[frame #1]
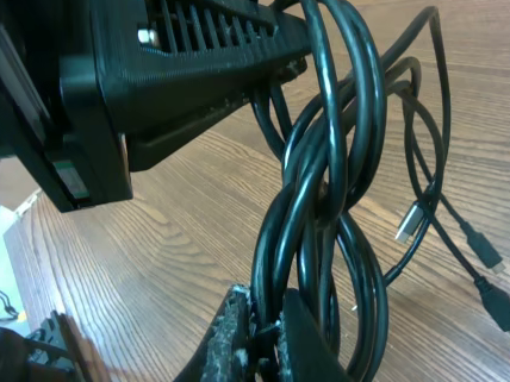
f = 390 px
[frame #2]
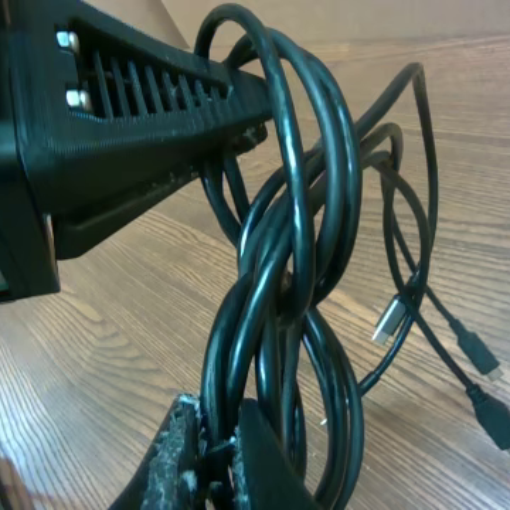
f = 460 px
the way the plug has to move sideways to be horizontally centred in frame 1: left.
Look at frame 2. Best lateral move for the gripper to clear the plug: left.
